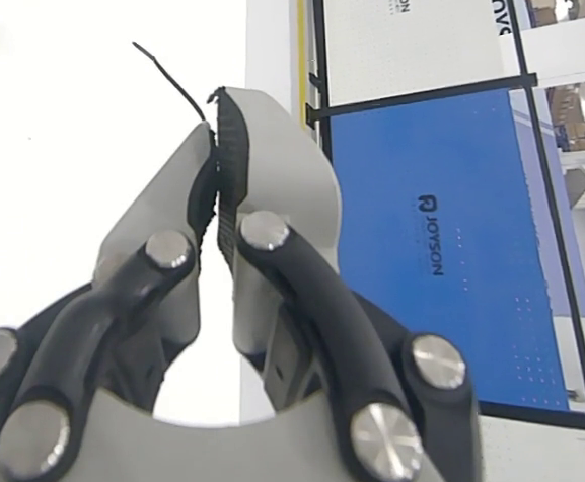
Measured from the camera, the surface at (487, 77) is 2.26 metres away.
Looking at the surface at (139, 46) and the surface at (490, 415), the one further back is the surface at (490, 415).
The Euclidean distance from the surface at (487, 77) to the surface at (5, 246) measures 2.44 metres.
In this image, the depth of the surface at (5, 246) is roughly 0.27 metres.
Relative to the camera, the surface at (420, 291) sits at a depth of 2.35 metres.
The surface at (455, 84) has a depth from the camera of 2.32 metres.
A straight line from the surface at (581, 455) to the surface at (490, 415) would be 0.29 metres long.
